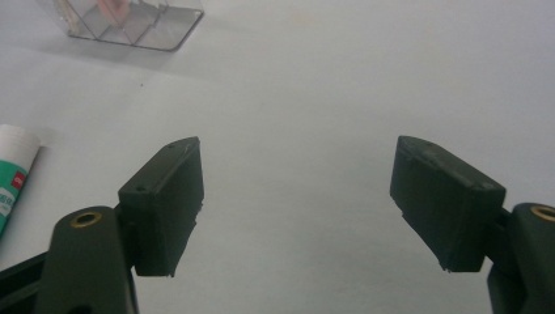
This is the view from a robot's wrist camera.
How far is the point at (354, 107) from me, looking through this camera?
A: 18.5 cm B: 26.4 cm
A
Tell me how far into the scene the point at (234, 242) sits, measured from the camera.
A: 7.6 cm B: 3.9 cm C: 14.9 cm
C
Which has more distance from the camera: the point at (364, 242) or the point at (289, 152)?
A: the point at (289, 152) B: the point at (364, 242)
A
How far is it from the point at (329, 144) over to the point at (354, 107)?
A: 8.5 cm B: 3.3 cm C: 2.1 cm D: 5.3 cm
B
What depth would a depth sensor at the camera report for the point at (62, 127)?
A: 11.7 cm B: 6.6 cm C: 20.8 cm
C
